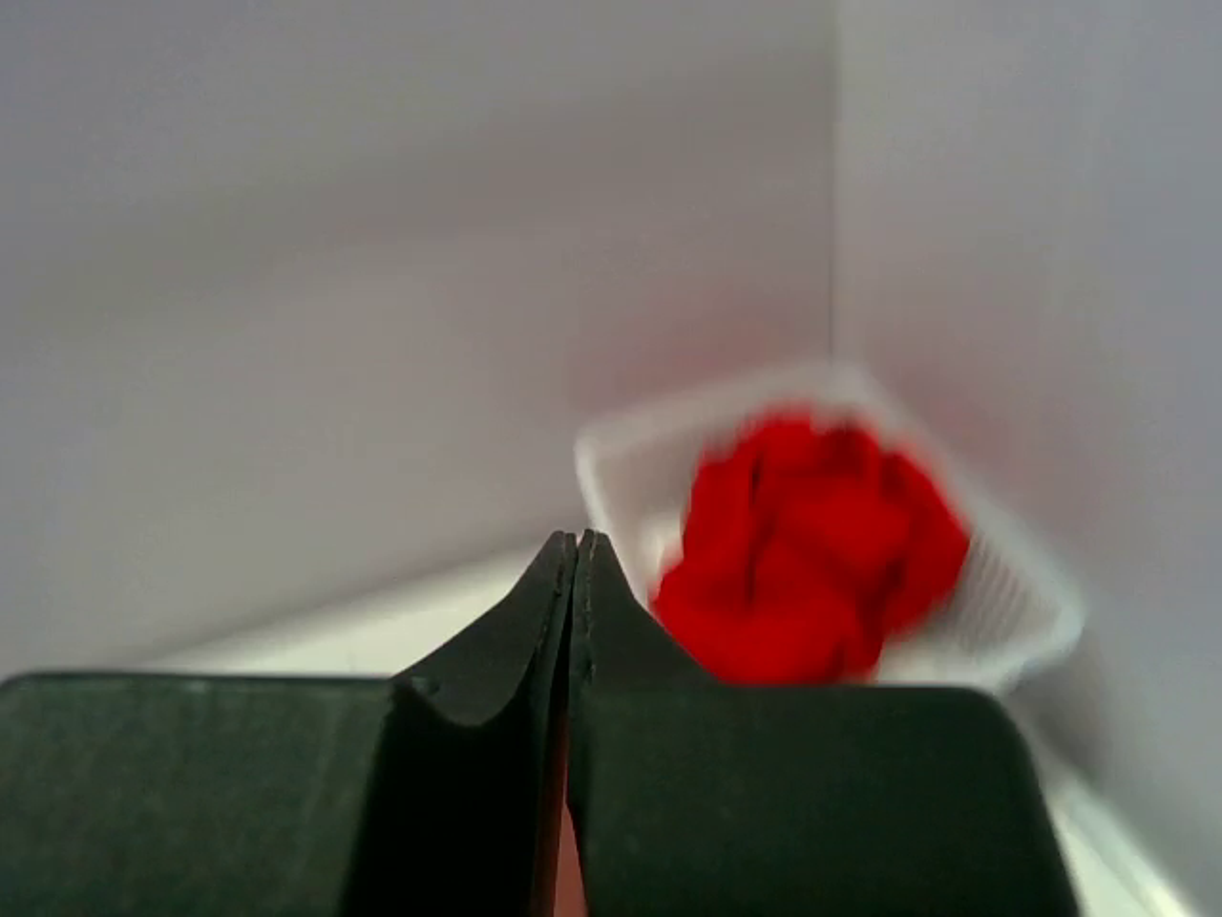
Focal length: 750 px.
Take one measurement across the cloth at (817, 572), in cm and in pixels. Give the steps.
Real span ~ 20.1 cm
Edge pixels: (703, 458), (885, 640)
Apparent span = sqrt((885 - 703)**2 + (640 - 458)**2) = 257 px
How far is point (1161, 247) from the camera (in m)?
0.346
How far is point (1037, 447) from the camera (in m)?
0.470
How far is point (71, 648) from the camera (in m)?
0.652
